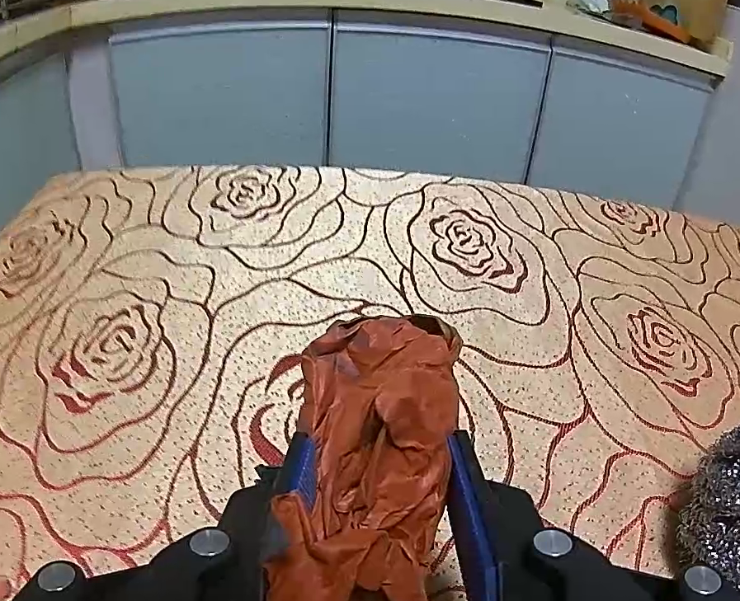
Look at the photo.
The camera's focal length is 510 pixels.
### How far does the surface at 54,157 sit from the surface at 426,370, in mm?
Roughly 803 mm in a straight line.

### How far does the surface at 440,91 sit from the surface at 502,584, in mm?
Roughly 820 mm in a straight line.

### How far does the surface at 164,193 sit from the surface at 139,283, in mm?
Roughly 99 mm in a straight line.

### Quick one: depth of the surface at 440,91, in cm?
I'd say 78.5 cm.

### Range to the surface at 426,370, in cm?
It's 12.4 cm away.

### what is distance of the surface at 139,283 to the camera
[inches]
Depth: 9.3 in.

